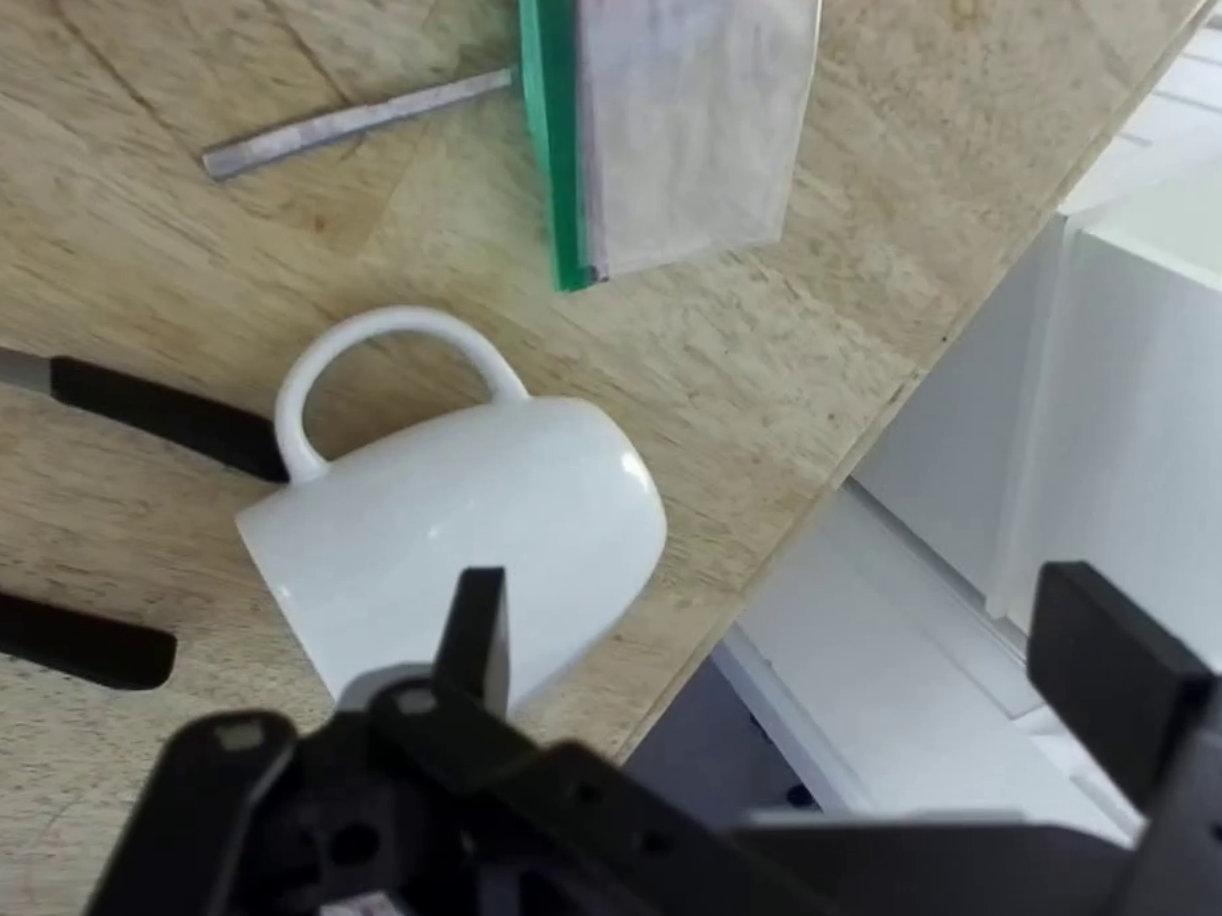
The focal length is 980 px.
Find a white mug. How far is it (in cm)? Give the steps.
Position in the image: (511, 487)
Edge pixels: (277, 433), (599, 638)
Apparent span = sqrt((599 - 277)^2 + (638 - 433)^2) = 382 px
Actual span: about 11.0 cm
Depth = focal length * actual span / apparent span = 980 * 11.0 / 382 = 28.2 cm
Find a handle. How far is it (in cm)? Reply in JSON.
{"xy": [109, 653], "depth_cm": 30.5}
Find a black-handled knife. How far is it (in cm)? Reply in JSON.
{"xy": [210, 427], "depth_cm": 28.4}
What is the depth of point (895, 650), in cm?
68.0
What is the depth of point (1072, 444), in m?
0.552
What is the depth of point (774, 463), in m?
0.397
